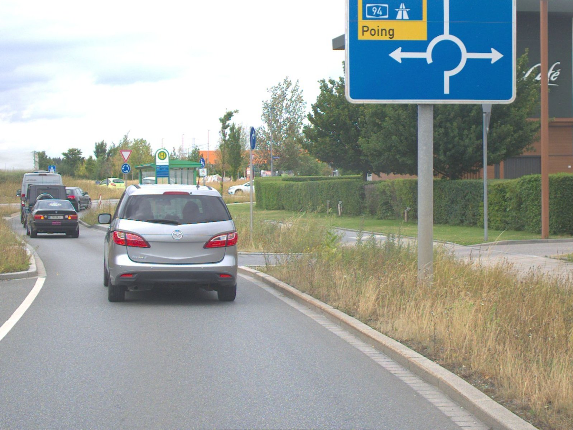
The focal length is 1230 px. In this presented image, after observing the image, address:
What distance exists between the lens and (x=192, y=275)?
614 inches

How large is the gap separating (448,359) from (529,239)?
66.9ft

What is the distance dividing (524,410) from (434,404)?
106 centimetres

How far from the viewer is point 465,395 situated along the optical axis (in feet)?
28.5

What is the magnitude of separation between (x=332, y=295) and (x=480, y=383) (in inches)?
282

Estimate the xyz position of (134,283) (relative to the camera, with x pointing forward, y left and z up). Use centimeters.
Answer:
(1555, 193, -86)

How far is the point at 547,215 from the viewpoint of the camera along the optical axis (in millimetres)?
31578

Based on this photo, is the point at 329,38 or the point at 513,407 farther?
the point at 329,38

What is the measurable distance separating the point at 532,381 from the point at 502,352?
158cm

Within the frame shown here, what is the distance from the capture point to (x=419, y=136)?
124 feet

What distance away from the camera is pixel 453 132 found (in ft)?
122

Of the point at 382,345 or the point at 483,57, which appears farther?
the point at 483,57

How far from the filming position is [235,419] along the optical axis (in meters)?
8.35

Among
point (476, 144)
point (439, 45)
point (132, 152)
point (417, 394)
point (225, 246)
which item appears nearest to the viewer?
point (417, 394)

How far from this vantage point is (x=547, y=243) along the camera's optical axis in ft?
93.7

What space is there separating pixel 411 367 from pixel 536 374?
1.97 metres

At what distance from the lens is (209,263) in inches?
619

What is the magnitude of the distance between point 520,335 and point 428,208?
100ft

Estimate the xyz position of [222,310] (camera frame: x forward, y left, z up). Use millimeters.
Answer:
(16198, 850, -1245)

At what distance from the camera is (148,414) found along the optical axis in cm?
849

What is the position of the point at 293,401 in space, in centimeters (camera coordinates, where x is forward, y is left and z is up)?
(902, -5, -136)

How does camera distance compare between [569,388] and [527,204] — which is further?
[527,204]

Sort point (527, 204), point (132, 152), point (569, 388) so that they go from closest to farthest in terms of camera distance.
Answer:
1. point (569, 388)
2. point (527, 204)
3. point (132, 152)
